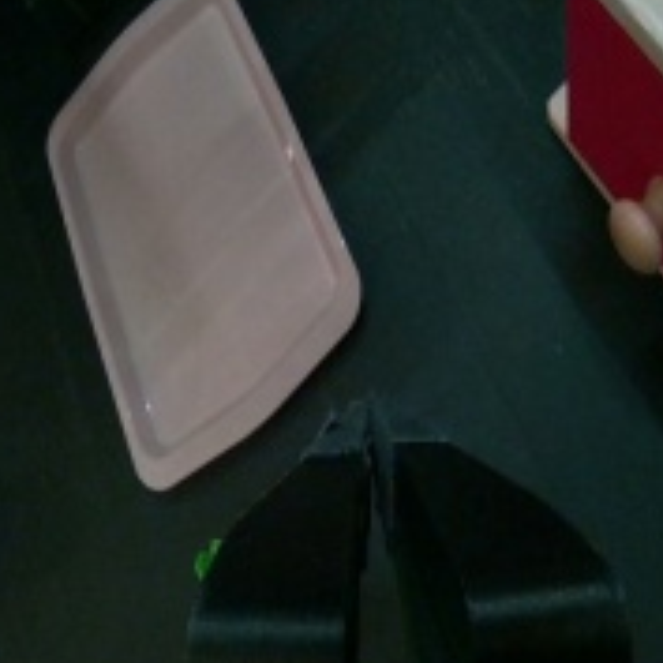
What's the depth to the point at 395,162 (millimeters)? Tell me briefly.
Approximately 308 millimeters.
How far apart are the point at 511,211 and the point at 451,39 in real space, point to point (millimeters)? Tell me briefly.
Roughly 80 millimeters.
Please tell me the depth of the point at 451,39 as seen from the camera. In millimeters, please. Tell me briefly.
Roughly 308 millimeters.
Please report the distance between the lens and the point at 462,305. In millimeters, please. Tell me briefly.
I'd estimate 280 millimeters.
